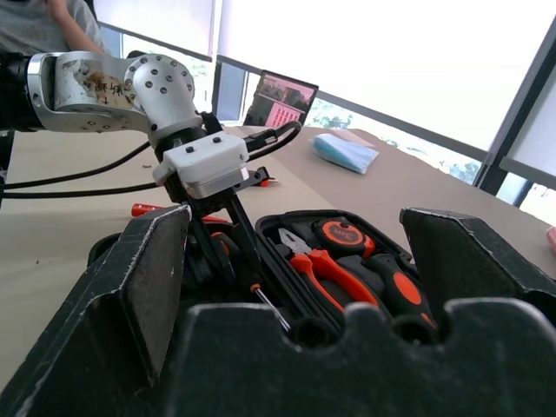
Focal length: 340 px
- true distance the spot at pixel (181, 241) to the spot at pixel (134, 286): 3.5 cm
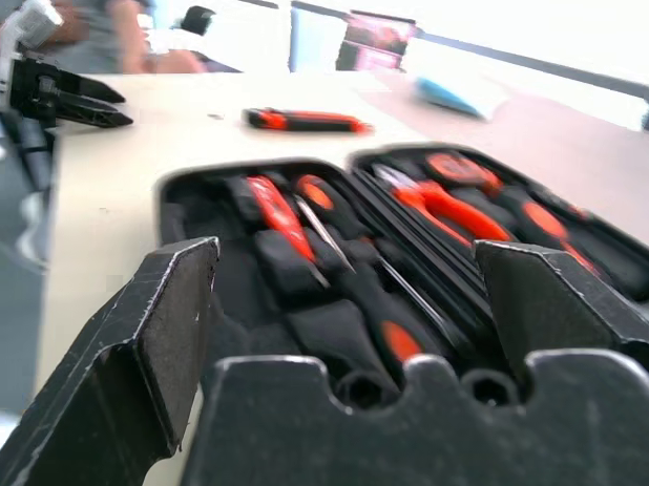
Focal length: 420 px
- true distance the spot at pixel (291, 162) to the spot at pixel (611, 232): 23.9 cm
